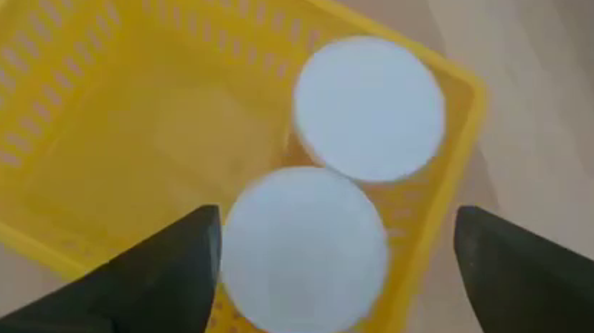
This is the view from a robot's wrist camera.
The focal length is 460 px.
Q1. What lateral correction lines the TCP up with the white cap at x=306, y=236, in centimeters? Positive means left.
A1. 0.6

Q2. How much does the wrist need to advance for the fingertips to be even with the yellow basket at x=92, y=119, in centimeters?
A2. 8.5

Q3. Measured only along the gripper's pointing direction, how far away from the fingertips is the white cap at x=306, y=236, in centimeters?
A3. 0.8

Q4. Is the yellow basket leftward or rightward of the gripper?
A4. left

